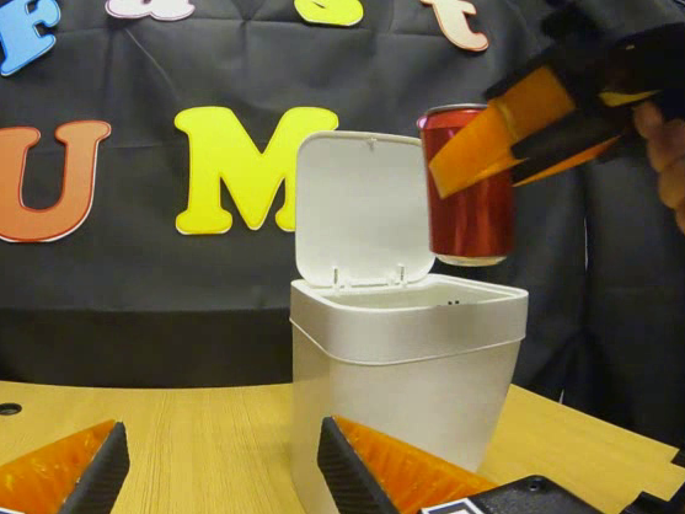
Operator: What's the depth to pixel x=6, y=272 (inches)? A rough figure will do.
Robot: Looks like 21 in.
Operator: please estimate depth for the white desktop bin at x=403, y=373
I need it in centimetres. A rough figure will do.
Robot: Roughly 26 cm from the viewpoint.
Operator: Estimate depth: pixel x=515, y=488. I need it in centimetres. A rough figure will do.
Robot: The depth is 8 cm.
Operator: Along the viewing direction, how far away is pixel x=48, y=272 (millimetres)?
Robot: Looks like 561 mm.
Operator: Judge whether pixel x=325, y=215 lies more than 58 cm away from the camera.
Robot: No.
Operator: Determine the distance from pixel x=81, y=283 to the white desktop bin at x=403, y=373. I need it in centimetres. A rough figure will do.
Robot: Straight line: 60 cm.
